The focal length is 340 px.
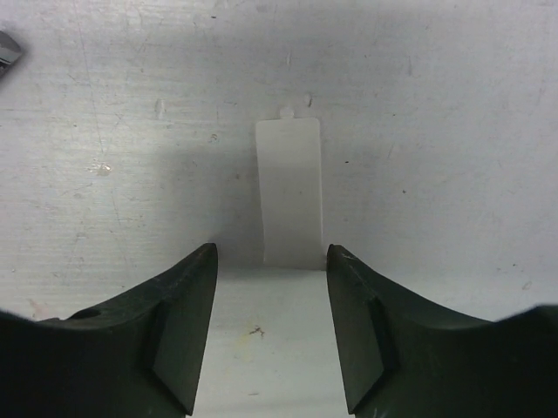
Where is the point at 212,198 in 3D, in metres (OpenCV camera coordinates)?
(-0.026, -0.004, 0.140)

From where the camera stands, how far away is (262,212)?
0.145 m

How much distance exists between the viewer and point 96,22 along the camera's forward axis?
108 mm

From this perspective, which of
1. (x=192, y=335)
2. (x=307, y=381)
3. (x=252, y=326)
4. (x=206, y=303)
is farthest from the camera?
(x=307, y=381)

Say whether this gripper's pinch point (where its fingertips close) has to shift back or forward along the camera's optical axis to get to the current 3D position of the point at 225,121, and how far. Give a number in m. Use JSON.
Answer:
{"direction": "back", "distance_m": 0.023}

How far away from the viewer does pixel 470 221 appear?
160 mm

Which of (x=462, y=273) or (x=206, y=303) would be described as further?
(x=462, y=273)

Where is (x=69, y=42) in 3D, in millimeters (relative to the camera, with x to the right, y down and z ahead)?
(-67, -53, 109)

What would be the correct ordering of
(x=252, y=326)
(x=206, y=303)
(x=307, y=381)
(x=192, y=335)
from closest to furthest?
(x=192, y=335)
(x=206, y=303)
(x=252, y=326)
(x=307, y=381)

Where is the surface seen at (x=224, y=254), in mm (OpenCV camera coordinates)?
(-23, 21, 152)

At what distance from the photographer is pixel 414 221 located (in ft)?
0.512

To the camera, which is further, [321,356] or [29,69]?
[321,356]

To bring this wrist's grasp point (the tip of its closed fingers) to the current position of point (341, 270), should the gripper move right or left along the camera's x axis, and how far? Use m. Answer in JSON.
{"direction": "right", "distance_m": 0.025}

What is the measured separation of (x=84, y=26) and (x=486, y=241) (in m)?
0.189

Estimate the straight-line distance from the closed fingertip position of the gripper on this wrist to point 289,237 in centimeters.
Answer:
1.1

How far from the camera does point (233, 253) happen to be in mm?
152

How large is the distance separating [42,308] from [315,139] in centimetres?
14.2

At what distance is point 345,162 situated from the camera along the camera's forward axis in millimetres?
139

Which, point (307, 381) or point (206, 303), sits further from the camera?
point (307, 381)

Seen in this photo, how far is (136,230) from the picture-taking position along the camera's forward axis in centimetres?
14.2

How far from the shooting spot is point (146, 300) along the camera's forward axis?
8.3 centimetres

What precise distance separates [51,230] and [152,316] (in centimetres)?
9.2

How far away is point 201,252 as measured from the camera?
0.127 m

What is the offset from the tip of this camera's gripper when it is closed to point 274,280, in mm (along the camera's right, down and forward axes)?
(1, 16, 12)

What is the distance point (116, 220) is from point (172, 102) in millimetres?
54

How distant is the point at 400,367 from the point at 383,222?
0.317 ft

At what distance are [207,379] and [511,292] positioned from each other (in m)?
0.173
